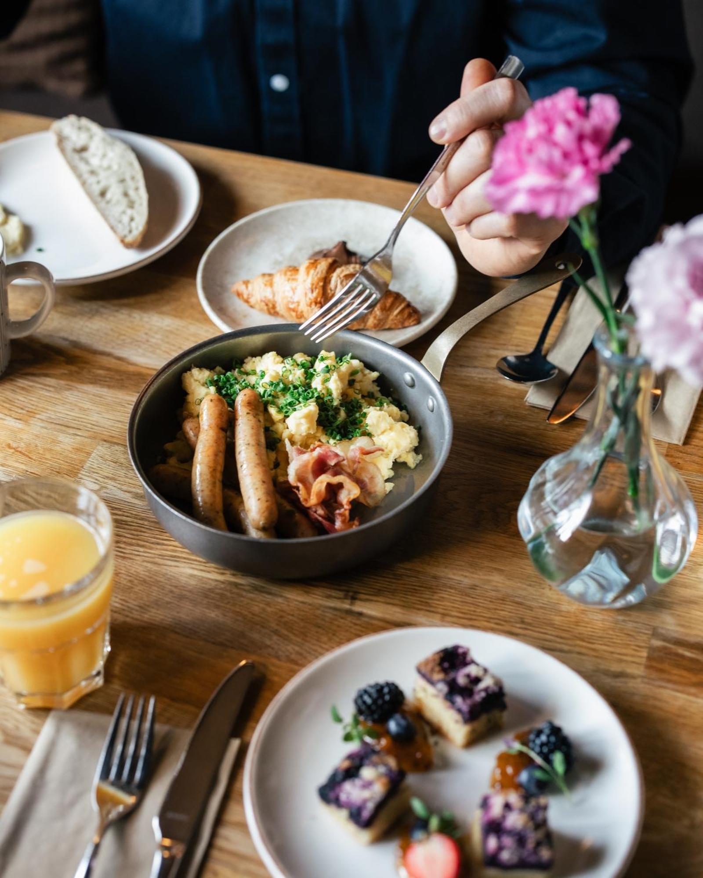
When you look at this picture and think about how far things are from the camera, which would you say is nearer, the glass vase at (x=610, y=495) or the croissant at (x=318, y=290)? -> glass vase
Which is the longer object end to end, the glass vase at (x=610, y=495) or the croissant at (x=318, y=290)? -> glass vase
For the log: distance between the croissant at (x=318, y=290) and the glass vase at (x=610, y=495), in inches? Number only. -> 11.3
